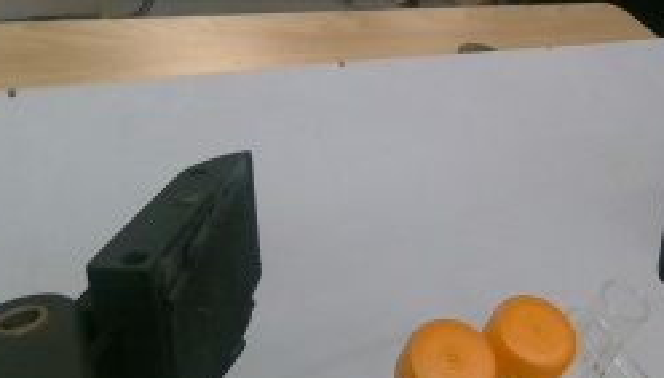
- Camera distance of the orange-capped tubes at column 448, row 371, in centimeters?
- Approximately 12.2 cm.
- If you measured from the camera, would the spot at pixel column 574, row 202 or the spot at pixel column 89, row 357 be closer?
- It's the spot at pixel column 89, row 357.
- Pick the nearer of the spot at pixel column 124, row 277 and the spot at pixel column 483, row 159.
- The spot at pixel column 124, row 277 is nearer.
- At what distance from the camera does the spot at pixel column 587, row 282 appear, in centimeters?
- Around 30.6 cm.
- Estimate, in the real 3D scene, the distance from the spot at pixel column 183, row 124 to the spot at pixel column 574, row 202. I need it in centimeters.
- Just about 24.1 cm.
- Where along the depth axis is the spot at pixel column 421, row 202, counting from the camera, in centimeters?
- The spot at pixel column 421, row 202 sits about 33.1 cm away.
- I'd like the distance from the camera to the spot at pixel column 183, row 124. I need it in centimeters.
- It's 34.5 cm away.
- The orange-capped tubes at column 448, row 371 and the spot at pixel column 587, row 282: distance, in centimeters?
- roughly 21.8 cm
